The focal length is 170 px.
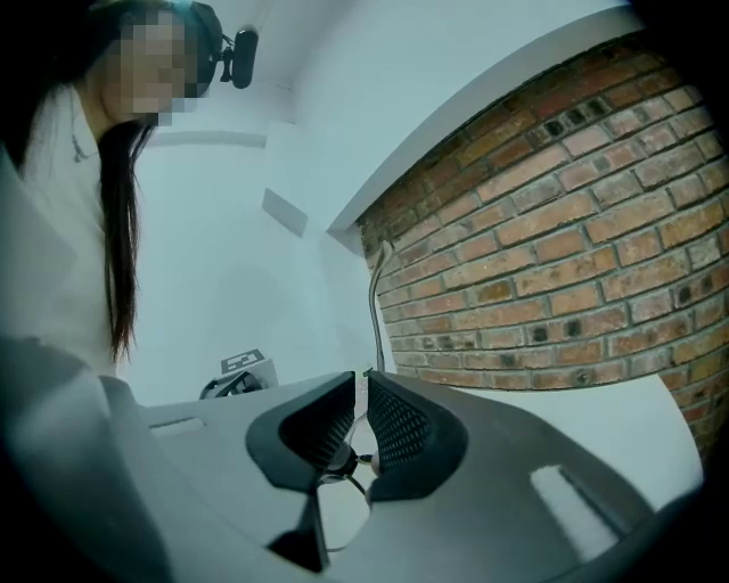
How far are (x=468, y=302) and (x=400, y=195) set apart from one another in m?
0.418

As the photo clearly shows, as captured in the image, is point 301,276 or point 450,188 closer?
point 450,188

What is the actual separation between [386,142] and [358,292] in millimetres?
525

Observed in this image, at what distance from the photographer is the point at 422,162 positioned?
1.510 ft

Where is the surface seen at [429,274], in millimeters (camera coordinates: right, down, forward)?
(201, -43, 504)

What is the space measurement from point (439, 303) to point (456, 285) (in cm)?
7.9

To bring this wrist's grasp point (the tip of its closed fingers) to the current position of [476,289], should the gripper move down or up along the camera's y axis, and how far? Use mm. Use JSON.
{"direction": "up", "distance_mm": 51}

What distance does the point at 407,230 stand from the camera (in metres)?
0.552

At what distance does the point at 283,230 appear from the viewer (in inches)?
24.76

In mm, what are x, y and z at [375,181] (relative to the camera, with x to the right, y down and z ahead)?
(33, -326, 469)

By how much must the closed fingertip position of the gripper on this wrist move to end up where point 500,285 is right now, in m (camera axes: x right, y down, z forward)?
(0.333, -0.062, 0.241)

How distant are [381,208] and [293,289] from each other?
45.5 centimetres

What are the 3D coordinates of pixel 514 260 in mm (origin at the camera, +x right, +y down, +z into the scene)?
(344, -66, 317)

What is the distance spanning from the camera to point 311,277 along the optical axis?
63.7 cm

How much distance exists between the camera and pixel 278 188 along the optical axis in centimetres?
65.5

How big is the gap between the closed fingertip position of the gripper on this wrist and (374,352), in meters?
0.601

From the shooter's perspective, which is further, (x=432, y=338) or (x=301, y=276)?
(x=301, y=276)

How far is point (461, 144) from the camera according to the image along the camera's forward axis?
35.4 centimetres

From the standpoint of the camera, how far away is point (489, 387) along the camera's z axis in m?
0.372

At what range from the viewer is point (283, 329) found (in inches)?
21.87

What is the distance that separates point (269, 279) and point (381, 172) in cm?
51.2

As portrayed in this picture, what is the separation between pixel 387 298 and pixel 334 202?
42.2 cm

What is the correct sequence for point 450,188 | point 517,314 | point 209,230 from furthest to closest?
point 209,230 → point 450,188 → point 517,314

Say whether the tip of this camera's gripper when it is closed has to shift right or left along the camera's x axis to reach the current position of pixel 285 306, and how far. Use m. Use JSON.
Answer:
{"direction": "left", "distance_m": 0.274}

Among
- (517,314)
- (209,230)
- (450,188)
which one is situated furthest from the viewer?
(209,230)

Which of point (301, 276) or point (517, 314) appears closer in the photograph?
point (517, 314)

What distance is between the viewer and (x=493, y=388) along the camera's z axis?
362mm
